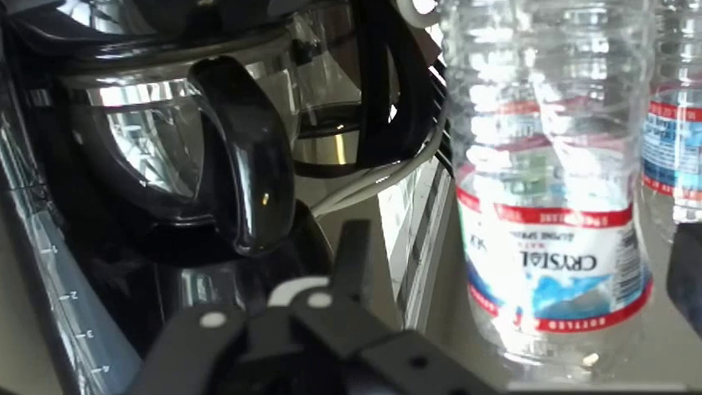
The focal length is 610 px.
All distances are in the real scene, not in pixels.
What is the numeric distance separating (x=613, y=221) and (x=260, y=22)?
18.5 centimetres

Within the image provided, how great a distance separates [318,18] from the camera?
604 mm

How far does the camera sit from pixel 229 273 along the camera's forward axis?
330 mm

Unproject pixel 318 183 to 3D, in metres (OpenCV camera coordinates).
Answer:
(-0.030, -0.014, 0.587)

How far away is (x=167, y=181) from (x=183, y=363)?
0.223 m

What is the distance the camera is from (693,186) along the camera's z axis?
24.4 cm

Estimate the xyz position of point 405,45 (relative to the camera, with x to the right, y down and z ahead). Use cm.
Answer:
(4.9, -13.4, 53.5)

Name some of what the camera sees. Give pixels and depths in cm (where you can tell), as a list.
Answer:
- empty clear bottle (555, 256)
- black coffee maker (224, 151): 27.6 cm

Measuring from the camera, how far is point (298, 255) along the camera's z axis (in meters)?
0.355

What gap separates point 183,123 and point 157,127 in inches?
0.48

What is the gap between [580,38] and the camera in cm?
15.3

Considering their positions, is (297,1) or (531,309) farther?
(297,1)

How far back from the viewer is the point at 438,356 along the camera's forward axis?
0.093 meters

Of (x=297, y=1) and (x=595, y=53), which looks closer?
(x=595, y=53)

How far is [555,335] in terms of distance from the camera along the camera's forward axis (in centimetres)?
18.2

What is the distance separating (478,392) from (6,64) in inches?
10.77

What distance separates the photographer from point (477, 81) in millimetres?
168

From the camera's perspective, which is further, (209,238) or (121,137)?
(209,238)
